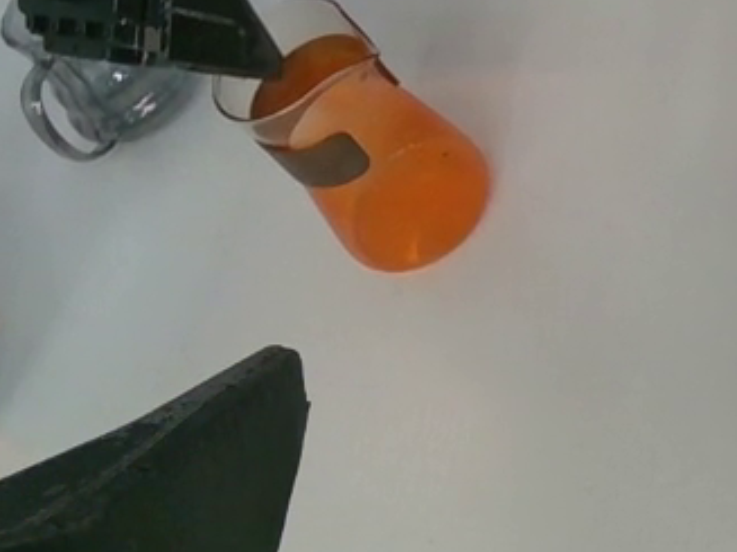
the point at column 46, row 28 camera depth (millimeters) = 425
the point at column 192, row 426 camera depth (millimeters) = 114
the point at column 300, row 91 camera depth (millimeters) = 468
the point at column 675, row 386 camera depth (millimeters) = 411
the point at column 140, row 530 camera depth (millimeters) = 101
